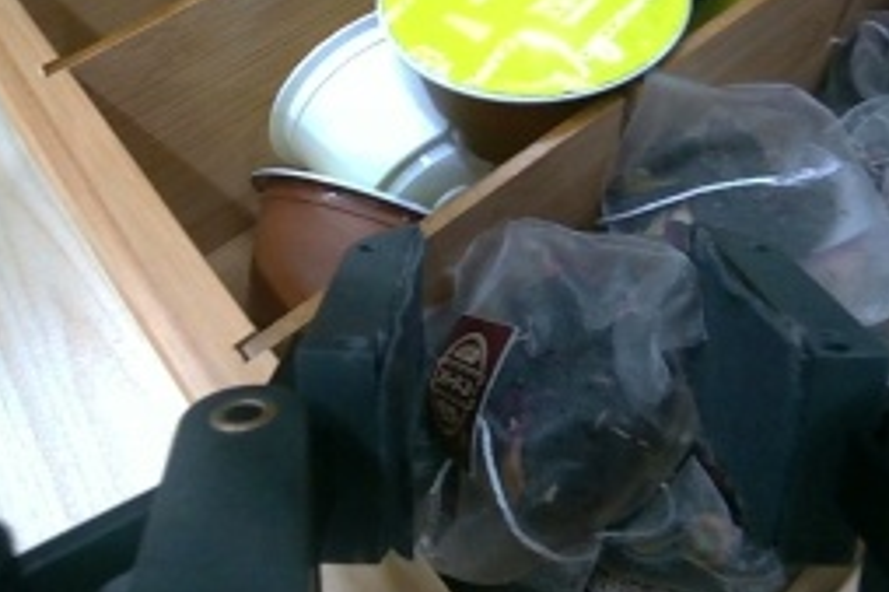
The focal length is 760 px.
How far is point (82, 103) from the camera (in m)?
0.127
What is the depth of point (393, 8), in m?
0.128
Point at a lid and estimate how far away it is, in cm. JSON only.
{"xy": [533, 1], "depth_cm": 12.5}
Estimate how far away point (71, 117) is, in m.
0.126
